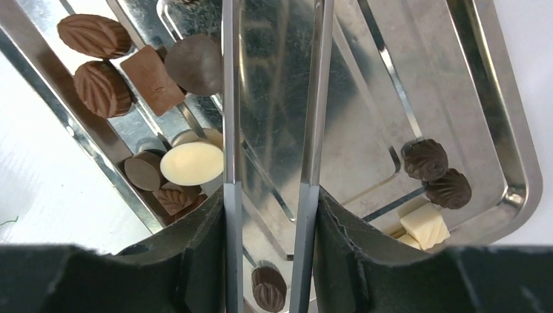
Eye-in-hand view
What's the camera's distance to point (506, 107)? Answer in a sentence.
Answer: The depth is 213 mm.
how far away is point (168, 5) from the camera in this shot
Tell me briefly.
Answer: 183 mm from the camera.
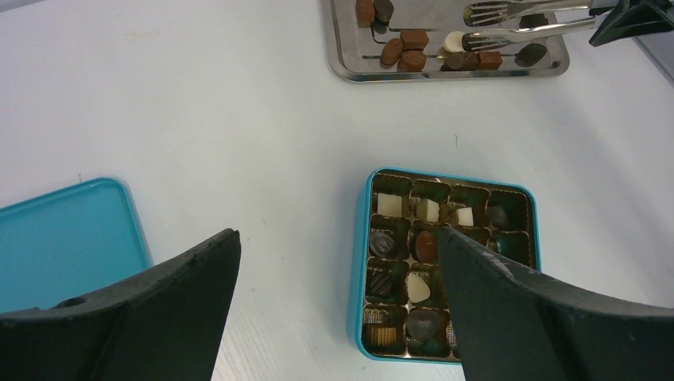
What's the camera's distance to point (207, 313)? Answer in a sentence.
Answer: The depth is 110 mm.
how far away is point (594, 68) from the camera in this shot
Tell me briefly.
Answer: 501 mm from the camera.
